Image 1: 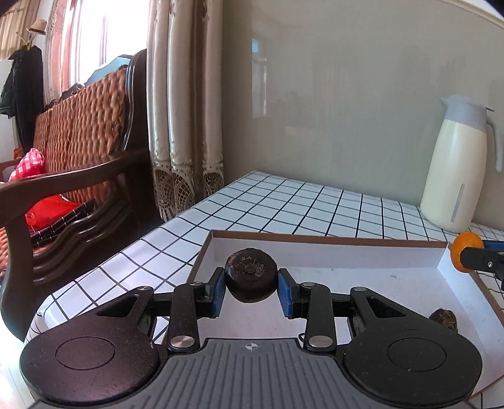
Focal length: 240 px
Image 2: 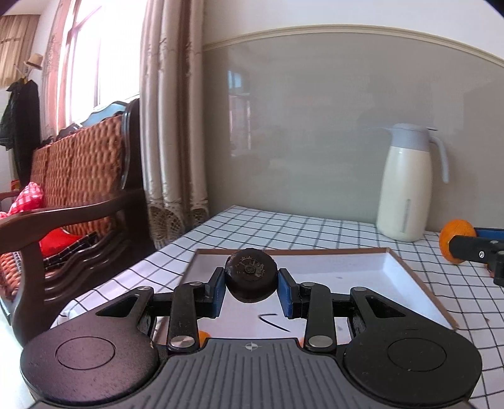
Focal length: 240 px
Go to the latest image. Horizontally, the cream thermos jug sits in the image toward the right.
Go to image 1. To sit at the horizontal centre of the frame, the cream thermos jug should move left.
